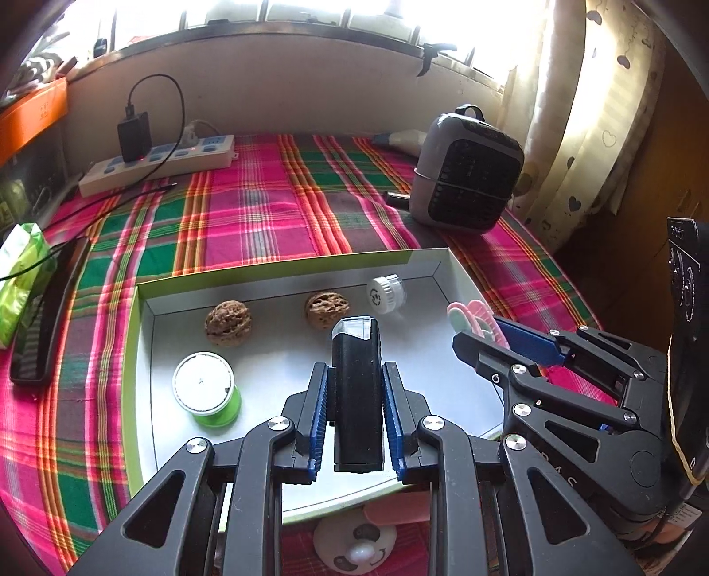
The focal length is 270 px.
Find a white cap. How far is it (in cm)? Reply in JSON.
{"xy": [385, 290], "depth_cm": 18.5}
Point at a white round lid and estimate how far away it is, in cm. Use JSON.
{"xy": [203, 380], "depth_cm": 11.7}
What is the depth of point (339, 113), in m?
0.416
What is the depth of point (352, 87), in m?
0.379
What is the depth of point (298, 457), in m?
0.067
